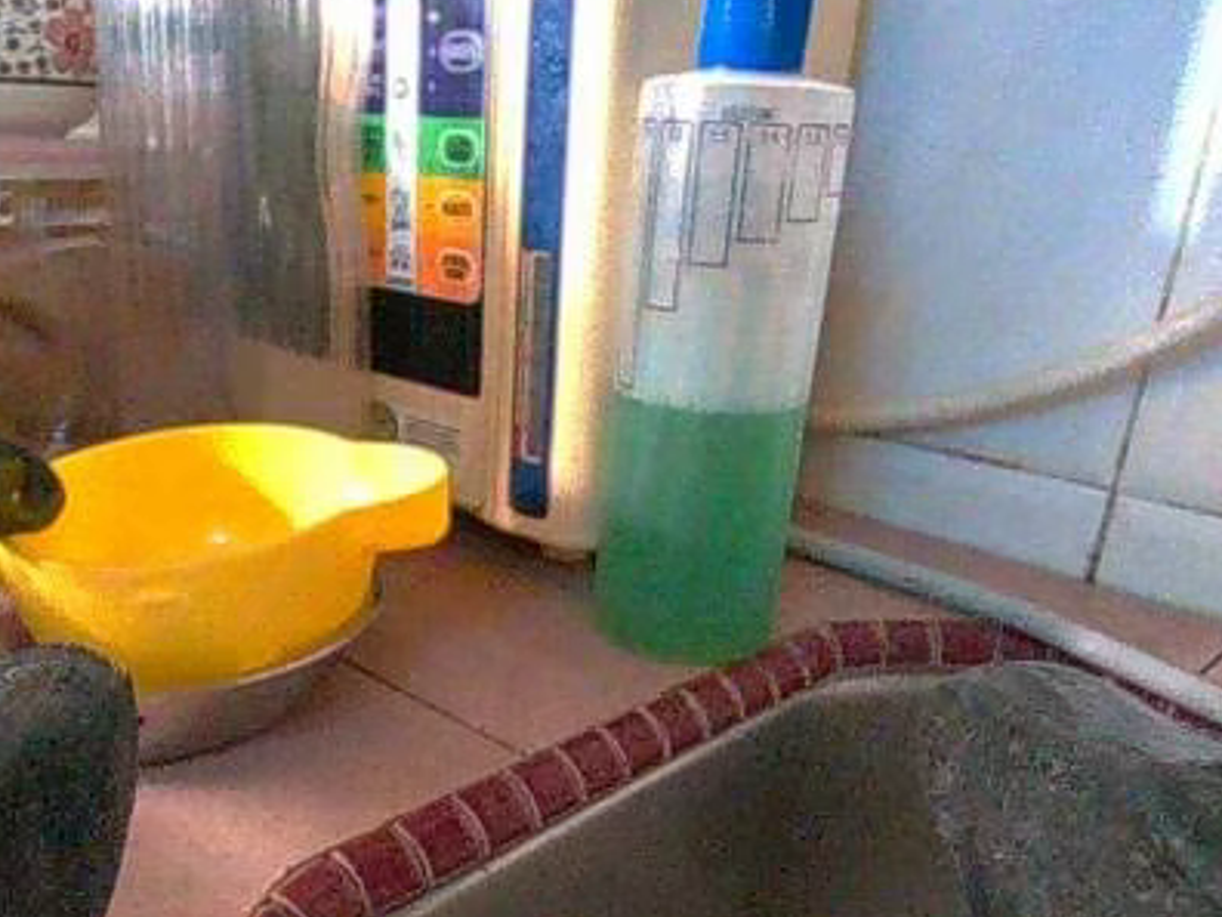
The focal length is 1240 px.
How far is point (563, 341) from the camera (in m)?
0.41
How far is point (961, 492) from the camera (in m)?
0.51
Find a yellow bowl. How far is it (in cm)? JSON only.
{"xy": [220, 597], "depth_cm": 31.4}
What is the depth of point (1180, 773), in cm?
7.5
